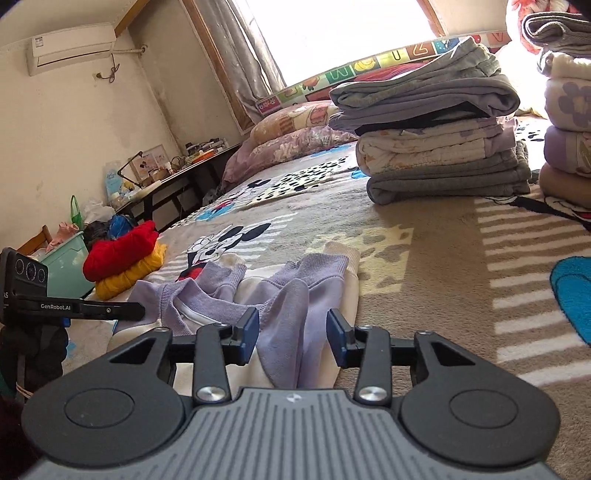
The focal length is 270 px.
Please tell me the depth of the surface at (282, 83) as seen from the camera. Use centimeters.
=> 153.5 cm
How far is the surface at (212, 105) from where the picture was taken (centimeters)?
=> 187.2 cm
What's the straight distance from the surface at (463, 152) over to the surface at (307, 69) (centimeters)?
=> 152.9 cm
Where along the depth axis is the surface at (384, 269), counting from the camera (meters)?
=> 0.261 m
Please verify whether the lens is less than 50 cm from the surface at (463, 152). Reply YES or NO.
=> YES
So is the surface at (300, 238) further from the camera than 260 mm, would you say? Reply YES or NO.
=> YES
